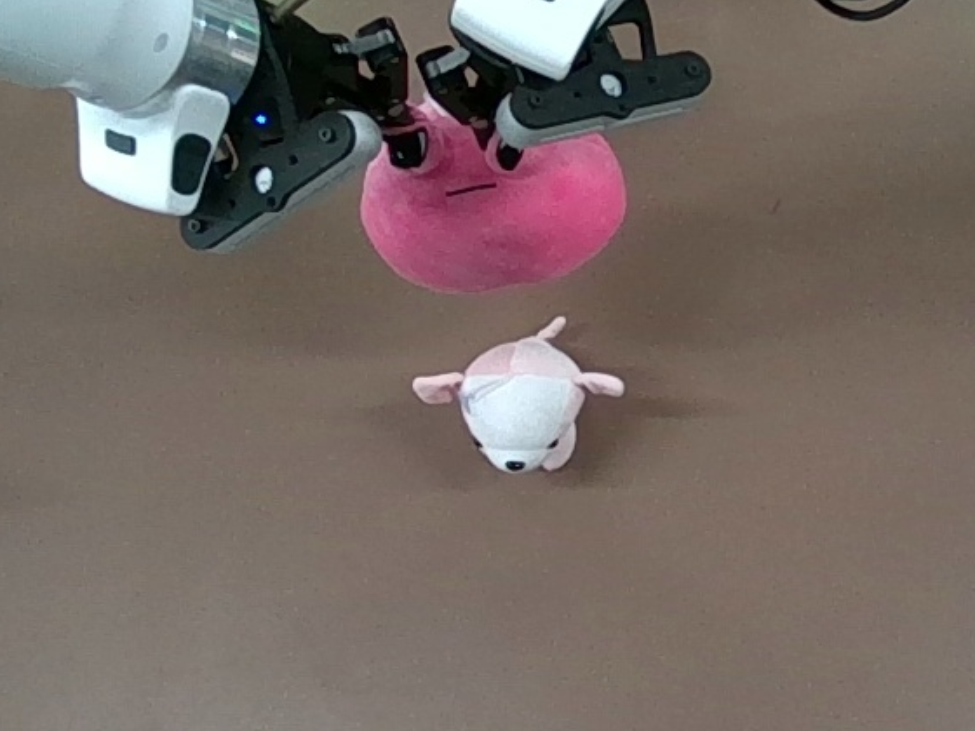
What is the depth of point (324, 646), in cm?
104.7
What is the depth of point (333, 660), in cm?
104.2
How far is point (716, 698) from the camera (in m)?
1.022
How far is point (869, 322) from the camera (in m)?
1.150
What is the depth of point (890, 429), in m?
1.106
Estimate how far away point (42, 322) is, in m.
1.164
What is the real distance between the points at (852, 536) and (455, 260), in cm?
47.6
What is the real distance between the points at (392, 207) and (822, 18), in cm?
65.5
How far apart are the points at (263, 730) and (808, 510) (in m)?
0.532
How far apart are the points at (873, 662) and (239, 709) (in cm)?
57.0
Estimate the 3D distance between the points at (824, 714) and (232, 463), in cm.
60.3
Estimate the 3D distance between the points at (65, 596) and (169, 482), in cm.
13.6
